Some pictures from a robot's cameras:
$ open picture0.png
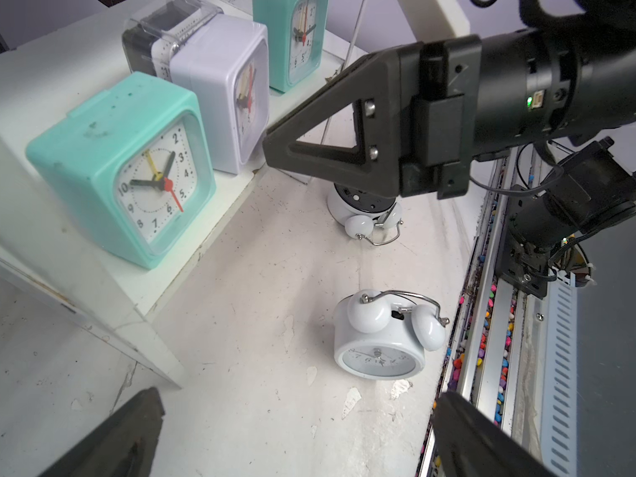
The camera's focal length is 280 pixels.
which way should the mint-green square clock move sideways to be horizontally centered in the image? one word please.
right
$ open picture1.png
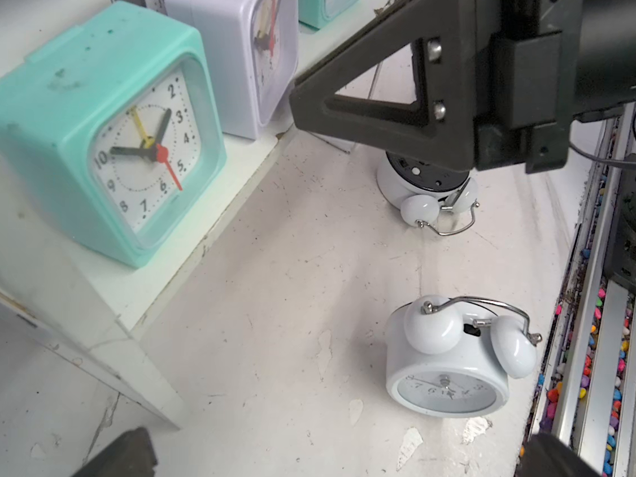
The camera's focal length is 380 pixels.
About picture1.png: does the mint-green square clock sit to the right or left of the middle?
left
